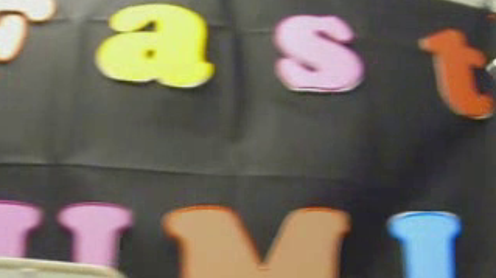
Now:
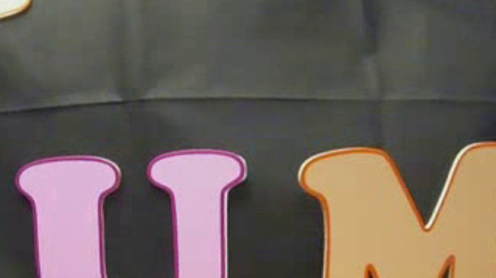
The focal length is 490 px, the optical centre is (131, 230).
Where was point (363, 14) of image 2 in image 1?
[233, 110]
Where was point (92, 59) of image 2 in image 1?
[30, 132]
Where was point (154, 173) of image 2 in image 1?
[64, 217]
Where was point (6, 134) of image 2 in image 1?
out of view
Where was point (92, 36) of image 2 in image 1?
[33, 114]
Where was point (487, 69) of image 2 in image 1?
[324, 153]
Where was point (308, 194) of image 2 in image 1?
[174, 238]
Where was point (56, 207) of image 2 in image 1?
out of view
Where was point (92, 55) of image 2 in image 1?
[31, 128]
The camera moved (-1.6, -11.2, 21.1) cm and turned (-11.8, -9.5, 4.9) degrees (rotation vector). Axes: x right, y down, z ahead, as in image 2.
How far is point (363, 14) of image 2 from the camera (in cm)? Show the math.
Match in image 1: (233, 110)
Lens distortion: too large to triangulate
Estimated depth ≈ 55.8 cm
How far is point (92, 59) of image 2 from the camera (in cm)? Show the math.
Match in image 1: (30, 132)
Lens distortion: too large to triangulate
Estimated depth ≈ 63.0 cm
